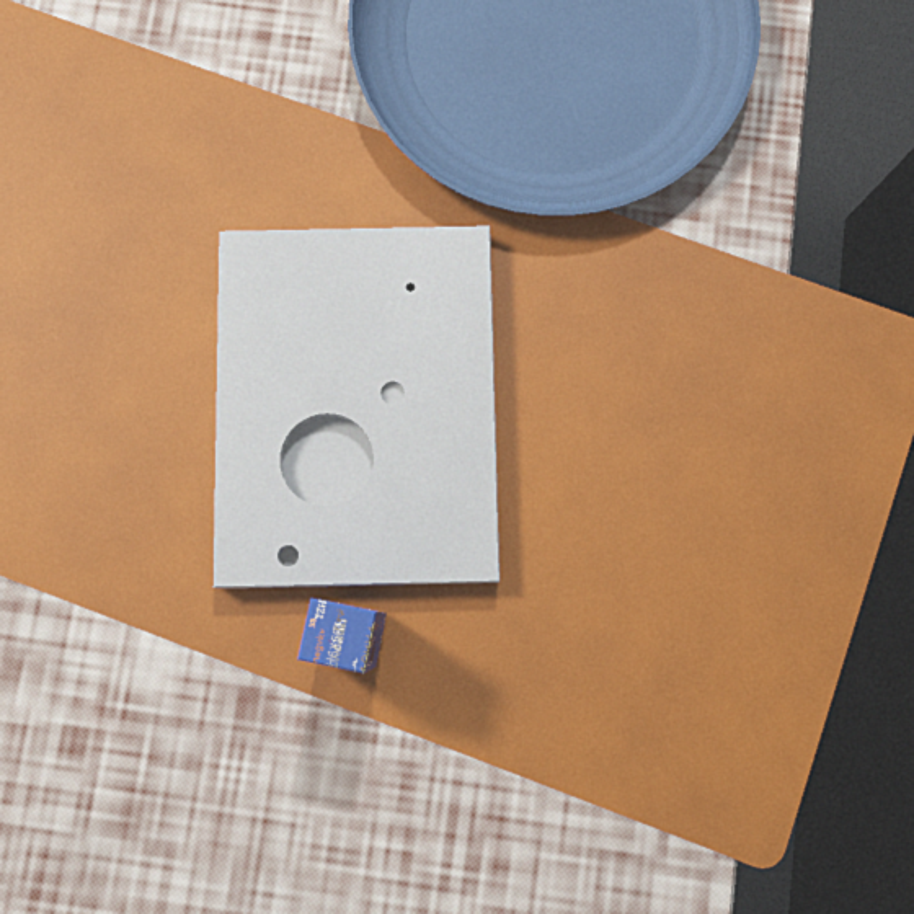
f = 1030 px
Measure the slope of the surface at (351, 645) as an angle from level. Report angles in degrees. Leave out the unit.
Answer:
0
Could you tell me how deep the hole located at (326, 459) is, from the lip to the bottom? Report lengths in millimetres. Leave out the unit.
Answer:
8
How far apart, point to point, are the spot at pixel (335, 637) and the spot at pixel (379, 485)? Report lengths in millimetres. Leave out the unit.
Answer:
84
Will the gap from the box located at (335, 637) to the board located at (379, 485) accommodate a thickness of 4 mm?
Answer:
Yes.
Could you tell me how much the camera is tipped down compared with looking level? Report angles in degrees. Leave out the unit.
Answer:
81
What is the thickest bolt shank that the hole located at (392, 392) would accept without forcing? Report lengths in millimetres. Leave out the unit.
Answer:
11
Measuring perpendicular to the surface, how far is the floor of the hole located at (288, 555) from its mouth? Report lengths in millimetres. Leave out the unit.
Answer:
8
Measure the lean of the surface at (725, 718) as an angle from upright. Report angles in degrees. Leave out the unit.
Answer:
90
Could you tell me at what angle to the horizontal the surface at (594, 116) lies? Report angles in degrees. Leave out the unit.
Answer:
0
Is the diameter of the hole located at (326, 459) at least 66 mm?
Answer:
No.
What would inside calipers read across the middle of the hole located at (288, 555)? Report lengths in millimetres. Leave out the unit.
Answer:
10
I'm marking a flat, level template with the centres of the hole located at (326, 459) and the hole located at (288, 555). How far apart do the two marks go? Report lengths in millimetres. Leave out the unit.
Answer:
47
